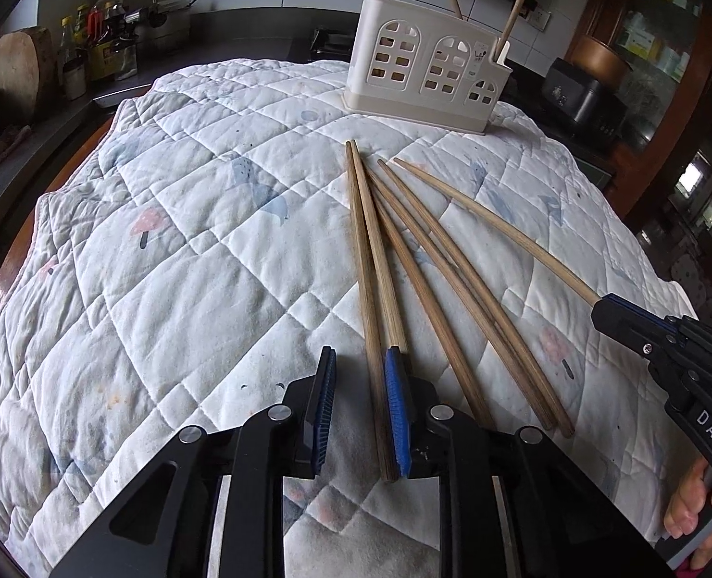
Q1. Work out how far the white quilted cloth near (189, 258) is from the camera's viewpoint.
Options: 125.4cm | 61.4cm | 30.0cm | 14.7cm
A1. 14.7cm

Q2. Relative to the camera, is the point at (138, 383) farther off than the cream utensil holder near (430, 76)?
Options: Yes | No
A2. No

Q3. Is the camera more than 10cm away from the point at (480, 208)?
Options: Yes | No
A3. Yes

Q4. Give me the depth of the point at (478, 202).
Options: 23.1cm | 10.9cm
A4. 23.1cm

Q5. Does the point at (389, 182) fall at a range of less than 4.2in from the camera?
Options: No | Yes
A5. No

